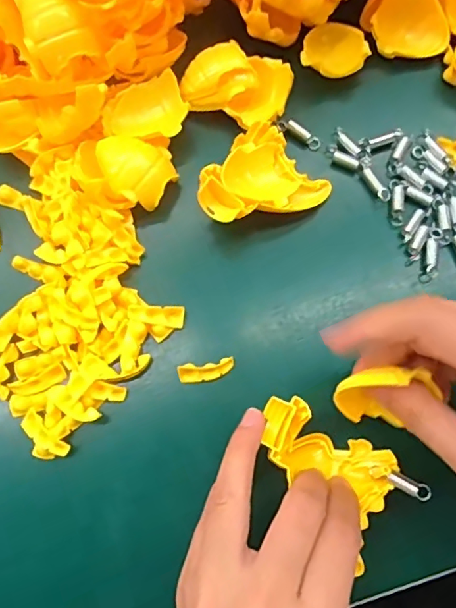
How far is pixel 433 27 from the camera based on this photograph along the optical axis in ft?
1.01

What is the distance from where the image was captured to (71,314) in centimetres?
26.0

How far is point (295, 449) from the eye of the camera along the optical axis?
24.9 cm

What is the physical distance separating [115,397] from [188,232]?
0.11m

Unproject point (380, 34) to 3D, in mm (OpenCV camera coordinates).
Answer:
(91, -160, 308)

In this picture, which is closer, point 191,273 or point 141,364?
point 141,364

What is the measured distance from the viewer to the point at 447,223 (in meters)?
0.28

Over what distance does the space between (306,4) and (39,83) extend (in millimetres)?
153

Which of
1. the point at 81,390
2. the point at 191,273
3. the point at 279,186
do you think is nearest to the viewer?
the point at 81,390

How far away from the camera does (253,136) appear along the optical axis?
0.29m

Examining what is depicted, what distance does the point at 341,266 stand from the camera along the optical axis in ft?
1.01

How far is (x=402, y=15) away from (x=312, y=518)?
286 millimetres

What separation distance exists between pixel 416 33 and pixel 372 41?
0.093ft

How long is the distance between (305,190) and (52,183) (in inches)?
5.58

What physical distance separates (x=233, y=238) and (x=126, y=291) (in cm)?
8.1

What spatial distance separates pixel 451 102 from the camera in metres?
0.32

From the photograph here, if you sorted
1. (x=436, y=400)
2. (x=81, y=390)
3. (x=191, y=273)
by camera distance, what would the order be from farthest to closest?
1. (x=191, y=273)
2. (x=81, y=390)
3. (x=436, y=400)

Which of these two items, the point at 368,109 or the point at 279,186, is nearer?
the point at 279,186

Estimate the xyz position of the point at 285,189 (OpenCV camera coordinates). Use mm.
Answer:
(32, -63, 285)

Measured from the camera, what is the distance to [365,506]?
0.746ft

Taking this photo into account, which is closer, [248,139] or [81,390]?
[81,390]

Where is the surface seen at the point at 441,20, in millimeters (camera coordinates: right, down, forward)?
(127, -168, 306)

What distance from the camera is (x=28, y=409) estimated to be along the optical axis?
0.861ft
